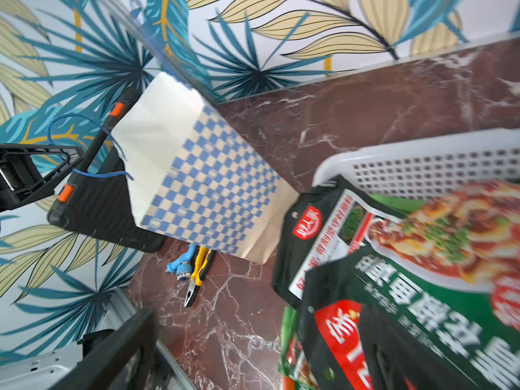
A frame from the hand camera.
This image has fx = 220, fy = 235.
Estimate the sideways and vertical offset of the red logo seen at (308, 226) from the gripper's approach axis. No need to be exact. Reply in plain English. To center the red logo seen at (308, 226) on the tool axis, the gripper moves 7 cm to the right and 8 cm down.
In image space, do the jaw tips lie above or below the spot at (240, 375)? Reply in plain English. The jaw tips appear above the spot at (240, 375) in the image.
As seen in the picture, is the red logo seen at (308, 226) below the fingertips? No.
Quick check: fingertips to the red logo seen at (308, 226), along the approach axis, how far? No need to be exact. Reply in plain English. Moving straight along its axis, the tool tip reaches the level of the red logo seen at (308, 226) after 18 cm.
